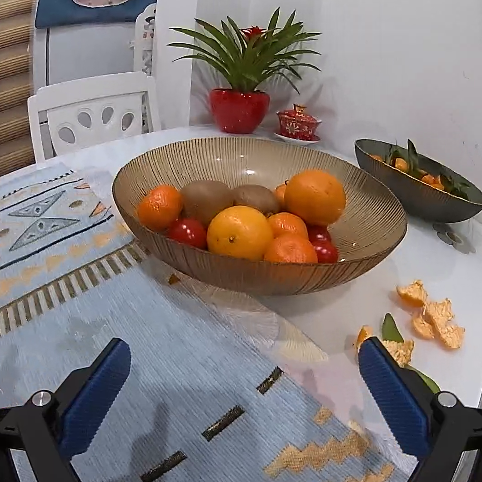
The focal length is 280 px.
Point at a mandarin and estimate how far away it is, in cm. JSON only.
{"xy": [159, 207], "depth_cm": 22.1}
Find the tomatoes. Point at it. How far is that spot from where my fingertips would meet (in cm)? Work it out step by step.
Where the fingertips would meet: pixel (243, 340), depth: about 12.9 cm
Tomatoes: pixel (187, 233), depth: about 22.7 cm
Forward = object depth - fingertip depth = 22.7 - 12.9 = 9.8 cm
Right of the fingertips: about -4.5 cm
Down from the fingertips: about -6.1 cm
Total distance = sqrt(forward^2 + right^2 + down^2) = sqrt(9.8^2 + (-4.5)^2 + (-6.1)^2) = 12.4 cm
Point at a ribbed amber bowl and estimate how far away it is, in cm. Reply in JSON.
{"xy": [373, 208], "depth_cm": 27.7}
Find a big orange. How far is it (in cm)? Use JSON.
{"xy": [240, 233], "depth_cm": 21.6}
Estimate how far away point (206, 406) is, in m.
0.138
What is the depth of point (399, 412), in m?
0.070
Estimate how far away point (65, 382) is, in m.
0.072
